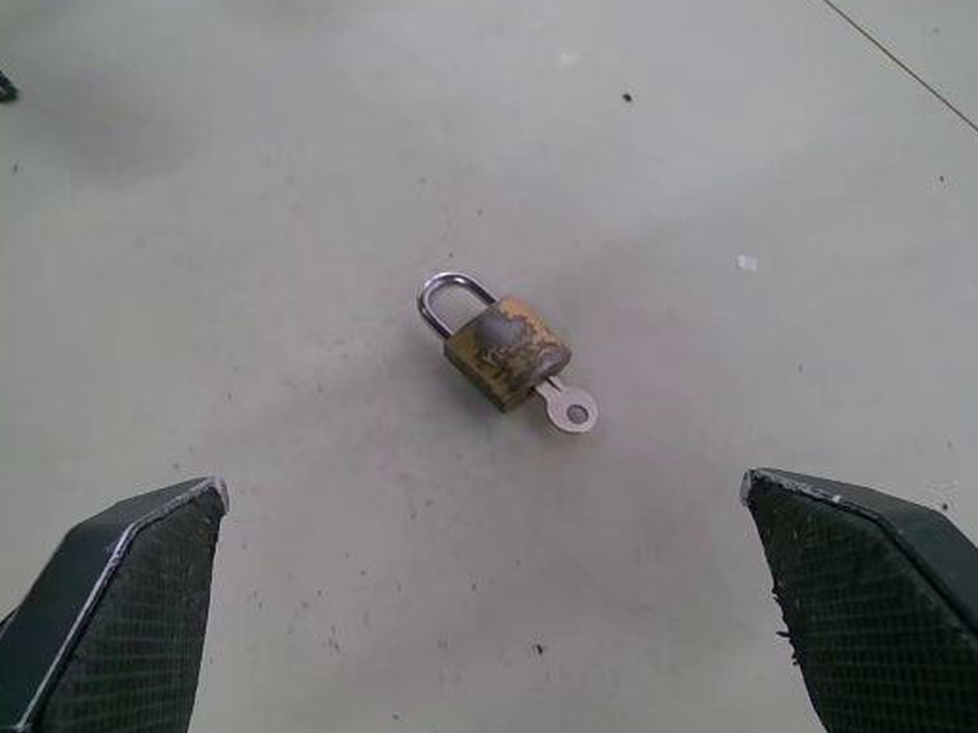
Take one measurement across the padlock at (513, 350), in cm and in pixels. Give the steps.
Real span ≈ 2.3 cm
Edge pixels: (477, 388), (541, 322)
Span in the image = √((541 − 477)² + (388 − 322)²) = 92 px
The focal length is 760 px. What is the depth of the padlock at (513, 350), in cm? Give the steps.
Distance from the camera = focal length × real span ÷ span in the image = 760 × 2.3 ÷ 92 = 19.0 cm
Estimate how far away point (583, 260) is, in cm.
20.9
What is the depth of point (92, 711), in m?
0.06
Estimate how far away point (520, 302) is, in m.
0.19
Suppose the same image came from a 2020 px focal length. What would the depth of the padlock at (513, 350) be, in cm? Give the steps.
Distance from the camera = focal length × real span ÷ span in the image = 2020 × 2.3 ÷ 92 = 50.5 cm
